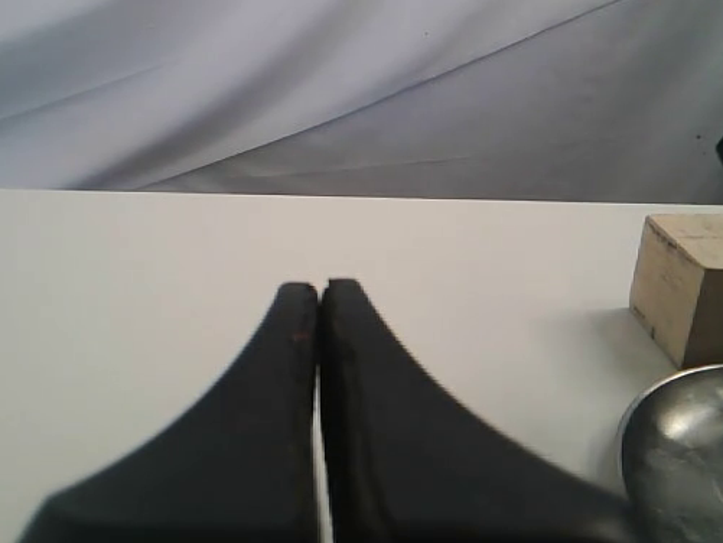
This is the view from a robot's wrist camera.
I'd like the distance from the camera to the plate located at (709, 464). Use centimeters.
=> 37.2 centimeters
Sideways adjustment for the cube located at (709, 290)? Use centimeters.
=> right: 22.9 centimeters
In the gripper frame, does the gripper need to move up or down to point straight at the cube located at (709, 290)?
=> down
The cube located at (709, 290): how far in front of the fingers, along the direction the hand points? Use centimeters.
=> 26.8 centimeters
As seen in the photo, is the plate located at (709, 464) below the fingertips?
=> yes
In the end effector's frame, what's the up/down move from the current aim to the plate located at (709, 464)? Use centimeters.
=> down: 20.1 centimeters
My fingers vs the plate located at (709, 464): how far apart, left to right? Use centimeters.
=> right: 20.3 centimeters
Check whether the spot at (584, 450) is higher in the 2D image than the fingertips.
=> no
